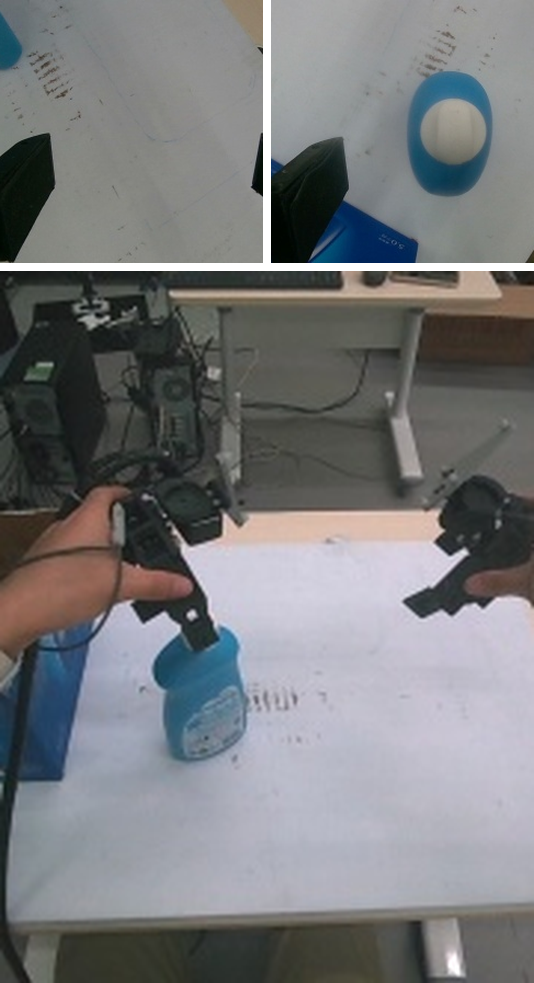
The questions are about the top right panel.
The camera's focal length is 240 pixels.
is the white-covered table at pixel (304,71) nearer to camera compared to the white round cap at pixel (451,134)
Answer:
no
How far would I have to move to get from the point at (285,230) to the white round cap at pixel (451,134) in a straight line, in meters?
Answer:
Somewhere around 0.074 meters.
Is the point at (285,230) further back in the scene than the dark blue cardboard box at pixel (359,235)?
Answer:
no
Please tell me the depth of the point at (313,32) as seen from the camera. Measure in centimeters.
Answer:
The depth is 31.3 centimeters.
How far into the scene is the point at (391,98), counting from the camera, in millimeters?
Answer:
Around 307 millimeters.
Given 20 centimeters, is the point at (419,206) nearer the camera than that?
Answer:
no
